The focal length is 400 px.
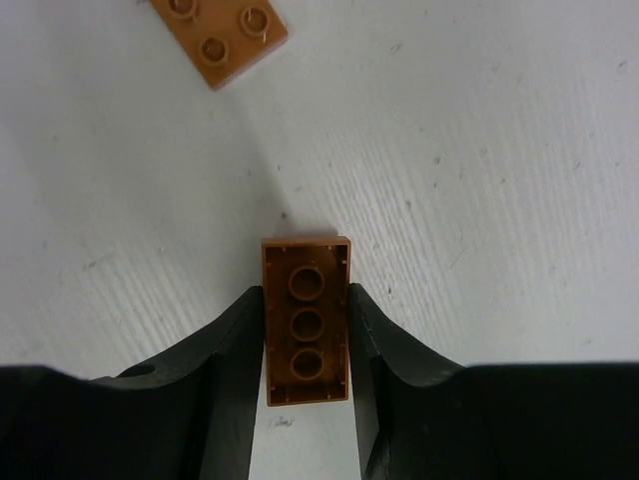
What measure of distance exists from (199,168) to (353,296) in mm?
71

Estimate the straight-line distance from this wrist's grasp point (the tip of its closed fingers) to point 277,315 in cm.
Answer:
1.4

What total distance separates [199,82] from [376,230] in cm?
8.4

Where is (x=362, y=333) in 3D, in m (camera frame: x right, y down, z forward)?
(0.010, 0.023, 0.100)

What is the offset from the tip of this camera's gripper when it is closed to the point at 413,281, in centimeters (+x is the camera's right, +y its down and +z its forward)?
(4.3, -0.3, 1.3)

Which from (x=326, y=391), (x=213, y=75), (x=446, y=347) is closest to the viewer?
(x=213, y=75)

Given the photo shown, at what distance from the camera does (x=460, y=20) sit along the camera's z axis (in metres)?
0.144

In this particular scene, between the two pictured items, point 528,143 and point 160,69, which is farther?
point 528,143

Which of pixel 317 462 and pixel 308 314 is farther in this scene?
pixel 317 462

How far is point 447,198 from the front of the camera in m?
0.157

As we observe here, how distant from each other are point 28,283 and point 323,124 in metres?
0.122

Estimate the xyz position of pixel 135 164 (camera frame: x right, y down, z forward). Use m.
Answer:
(-0.066, -0.028, 0.138)

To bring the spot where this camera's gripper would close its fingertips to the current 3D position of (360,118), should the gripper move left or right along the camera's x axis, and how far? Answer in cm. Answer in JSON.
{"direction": "right", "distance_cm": 2.0}

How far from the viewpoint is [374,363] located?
7.9 centimetres

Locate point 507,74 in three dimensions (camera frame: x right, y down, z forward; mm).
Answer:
(71, -65, 150)

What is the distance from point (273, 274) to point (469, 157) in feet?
0.292

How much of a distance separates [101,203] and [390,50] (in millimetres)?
118

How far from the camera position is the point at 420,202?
15.6 centimetres

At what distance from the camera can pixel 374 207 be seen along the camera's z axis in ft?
0.504

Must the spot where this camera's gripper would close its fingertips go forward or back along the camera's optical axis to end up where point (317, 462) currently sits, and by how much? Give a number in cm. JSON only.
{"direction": "forward", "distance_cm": 2.5}

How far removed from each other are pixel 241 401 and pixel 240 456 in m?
0.014

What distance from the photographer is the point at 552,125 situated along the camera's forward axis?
0.157 m

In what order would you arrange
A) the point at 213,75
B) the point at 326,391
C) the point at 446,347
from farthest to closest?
the point at 446,347 → the point at 326,391 → the point at 213,75

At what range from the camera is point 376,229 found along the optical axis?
6.13 inches

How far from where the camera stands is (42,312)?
0.144 metres

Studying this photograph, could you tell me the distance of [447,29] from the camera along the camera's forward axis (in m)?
0.144

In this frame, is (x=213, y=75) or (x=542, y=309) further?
(x=542, y=309)
